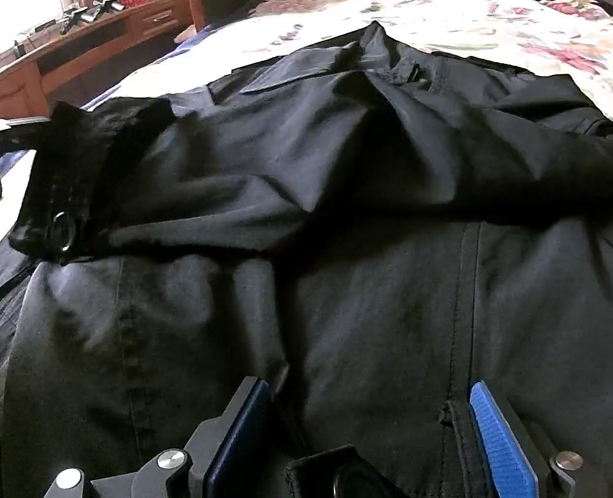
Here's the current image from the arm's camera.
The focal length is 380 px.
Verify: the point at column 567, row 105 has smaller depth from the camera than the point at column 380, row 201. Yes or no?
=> No.
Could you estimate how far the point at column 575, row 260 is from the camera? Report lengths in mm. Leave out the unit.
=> 126
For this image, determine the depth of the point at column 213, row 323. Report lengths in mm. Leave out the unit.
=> 133
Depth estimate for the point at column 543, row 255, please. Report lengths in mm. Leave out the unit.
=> 132
